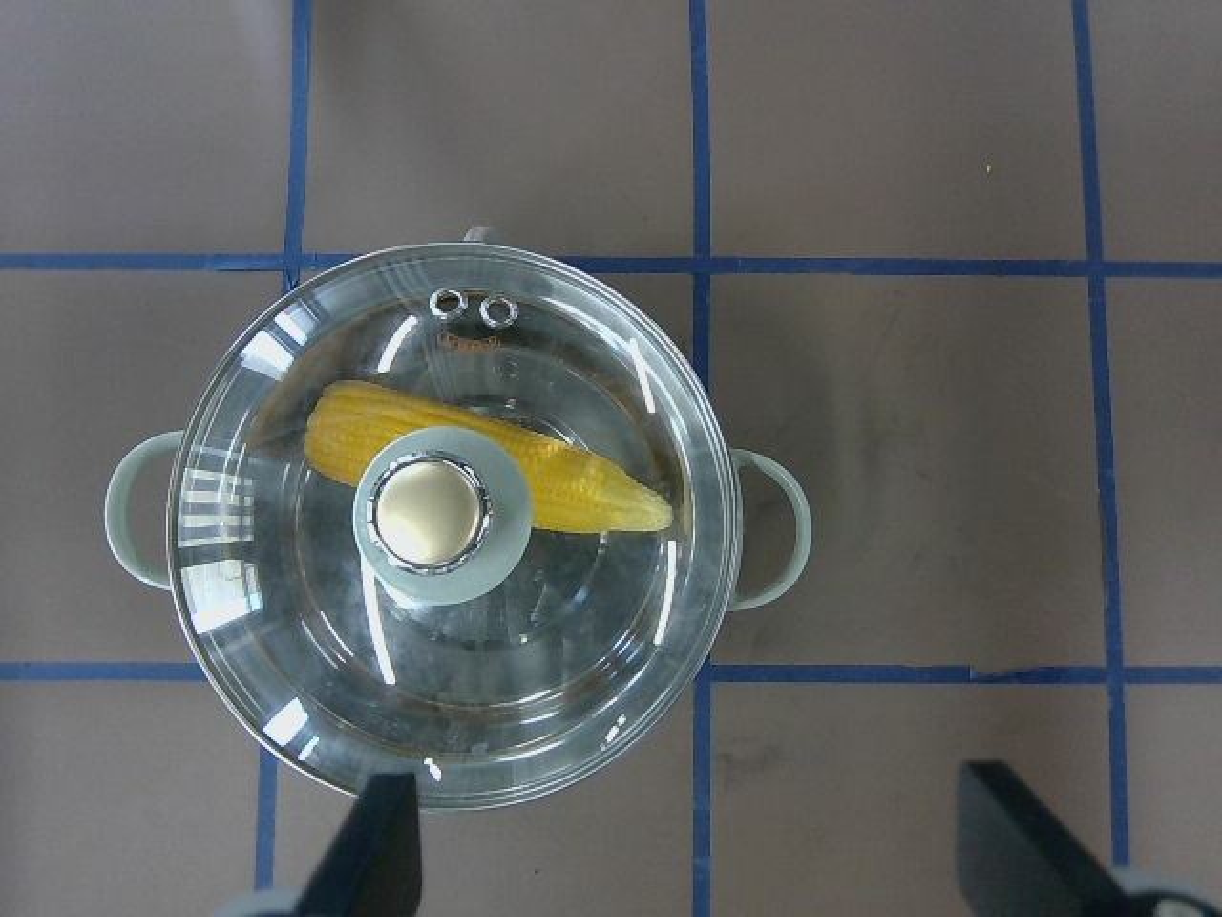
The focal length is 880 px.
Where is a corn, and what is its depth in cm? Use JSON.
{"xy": [552, 480], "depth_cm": 42.4}
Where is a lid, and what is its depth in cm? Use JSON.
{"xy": [428, 511], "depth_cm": 31.7}
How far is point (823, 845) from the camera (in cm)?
49.4
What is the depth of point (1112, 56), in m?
0.536
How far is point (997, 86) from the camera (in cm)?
53.4
